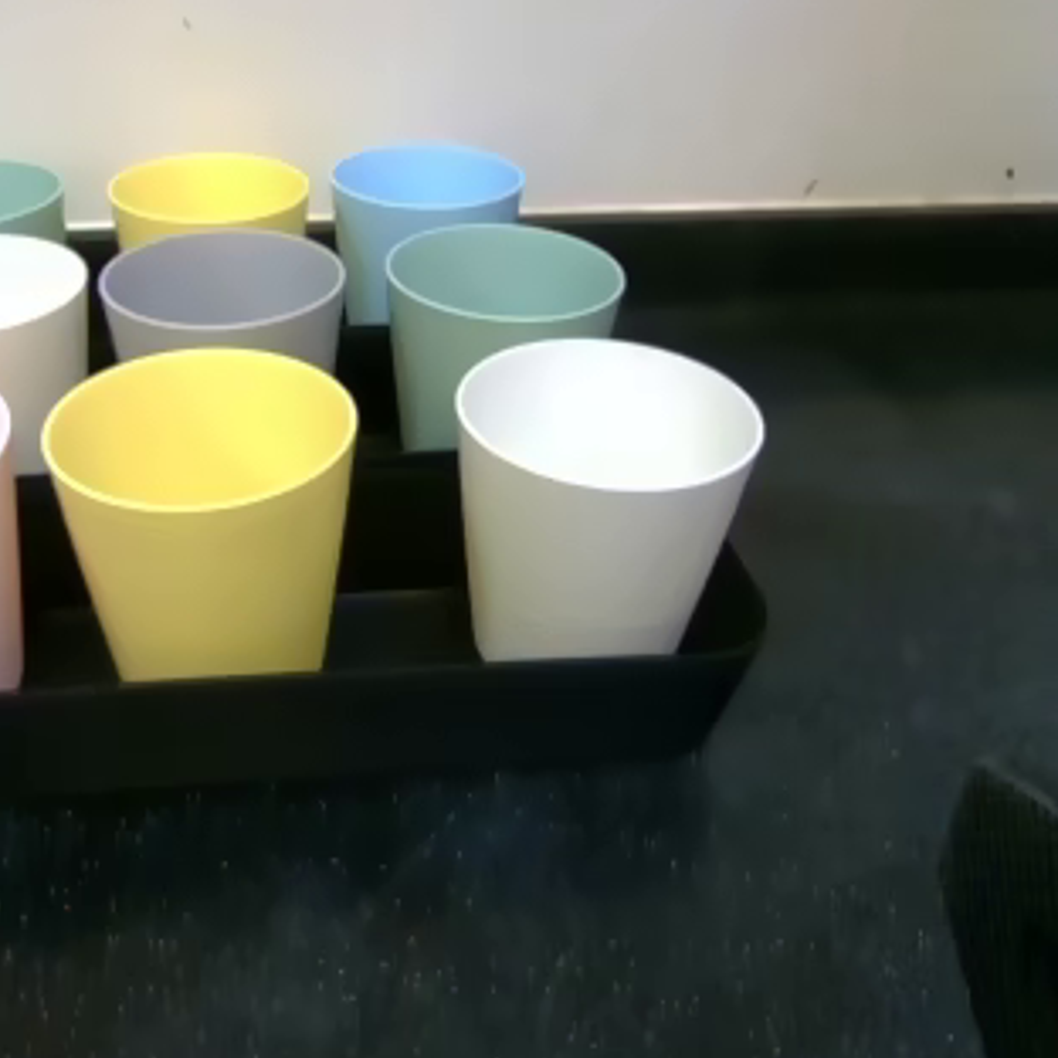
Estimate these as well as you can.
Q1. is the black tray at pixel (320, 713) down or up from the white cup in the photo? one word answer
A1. Down.

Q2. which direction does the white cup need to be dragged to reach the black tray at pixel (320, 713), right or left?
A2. Left.

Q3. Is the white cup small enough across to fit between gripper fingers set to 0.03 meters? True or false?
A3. False.

